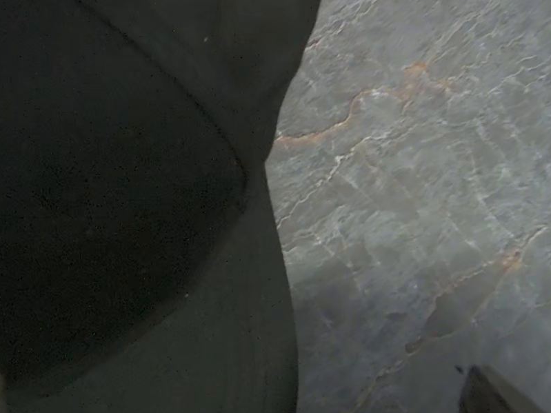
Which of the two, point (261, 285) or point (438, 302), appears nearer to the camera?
point (261, 285)

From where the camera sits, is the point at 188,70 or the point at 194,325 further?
the point at 194,325

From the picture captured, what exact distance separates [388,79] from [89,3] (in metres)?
0.183

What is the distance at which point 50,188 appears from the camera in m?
0.094

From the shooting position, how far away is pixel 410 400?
0.762 ft

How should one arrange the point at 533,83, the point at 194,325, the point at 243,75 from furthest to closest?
the point at 533,83 > the point at 194,325 > the point at 243,75

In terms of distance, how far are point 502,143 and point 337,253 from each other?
0.108 meters

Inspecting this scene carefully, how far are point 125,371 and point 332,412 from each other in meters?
0.098

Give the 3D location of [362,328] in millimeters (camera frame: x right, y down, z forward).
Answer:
(38, 50, 230)

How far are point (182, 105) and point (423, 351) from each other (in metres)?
0.179

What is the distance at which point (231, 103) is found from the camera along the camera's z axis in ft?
0.368

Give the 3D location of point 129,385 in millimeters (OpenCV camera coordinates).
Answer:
(-53, 58, 171)

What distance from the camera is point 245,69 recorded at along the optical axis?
11.7cm

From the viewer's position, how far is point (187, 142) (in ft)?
0.347

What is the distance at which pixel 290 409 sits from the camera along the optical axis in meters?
0.196

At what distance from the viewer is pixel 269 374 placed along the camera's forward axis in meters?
0.192

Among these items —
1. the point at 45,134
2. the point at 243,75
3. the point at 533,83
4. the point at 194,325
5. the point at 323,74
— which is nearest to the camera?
the point at 45,134

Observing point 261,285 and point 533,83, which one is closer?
point 261,285

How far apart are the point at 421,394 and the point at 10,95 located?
211 mm

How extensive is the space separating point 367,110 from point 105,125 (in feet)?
0.559

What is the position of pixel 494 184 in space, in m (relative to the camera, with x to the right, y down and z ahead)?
(0.110, -0.013, 0.255)

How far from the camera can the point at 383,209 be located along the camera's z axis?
238 millimetres

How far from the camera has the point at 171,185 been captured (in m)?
0.106
